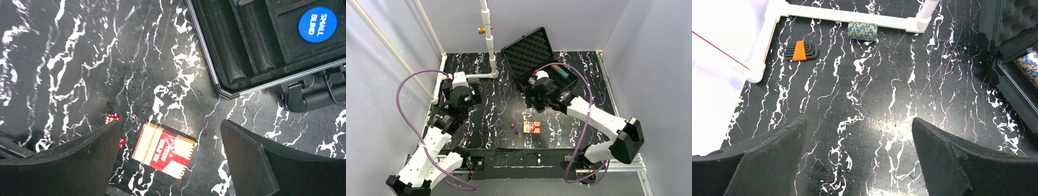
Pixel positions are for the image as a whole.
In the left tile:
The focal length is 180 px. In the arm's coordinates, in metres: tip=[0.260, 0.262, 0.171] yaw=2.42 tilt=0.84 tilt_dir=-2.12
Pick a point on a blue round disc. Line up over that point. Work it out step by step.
Blue round disc: pixel (317, 25)
Going straight down, the gripper lands at: (187, 106)
Error right in the image ≈ 0.186 m
Error up in the image ≈ 0.120 m
Image right, in the arm's axes = (cos(yaw), sin(yaw)) = (cos(2.42), sin(2.42)) = (-0.751, 0.661)
Image up, in the arm's axes = (-sin(yaw), cos(yaw)) = (-0.661, -0.751)
Move = error right · image right + error up · image up = 0.186 · (-0.751, 0.661) + 0.120 · (-0.661, -0.751) = (-0.219, 0.033) m
New position = tip + move = (0.260, 0.262) + (-0.219, 0.033) = (0.041, 0.295) m
Distance to move = √((-0.219)² + 0.033²) = 0.221 m
Lined up to begin with (within 0.02 m)? 0.221 ≥ 0.02, so no
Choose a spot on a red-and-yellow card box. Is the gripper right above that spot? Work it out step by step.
Red-and-yellow card box: pixel (165, 150)
Going straight down, the gripper lands at: (187, 106)
Error right in the image ≈ -0.036 m
Error up in the image ≈ -0.073 m
Image right, in the arm's axes = (cos(yaw), sin(yaw)) = (cos(2.42), sin(2.42)) = (-0.751, 0.661)
Image up, in the arm's axes = (-sin(yaw), cos(yaw)) = (-0.661, -0.751)
Move = error right · image right + error up · image up = -0.036 · (-0.751, 0.661) + (-0.073) · (-0.661, -0.751) = (0.075, 0.031) m
New position = tip + move = (0.260, 0.262) + (0.075, 0.031) = (0.335, 0.293) m
Distance to move = √(0.075² + 0.031²) = 0.081 m
Lined up (within 0.02 m)? 0.081 ≥ 0.02, so no
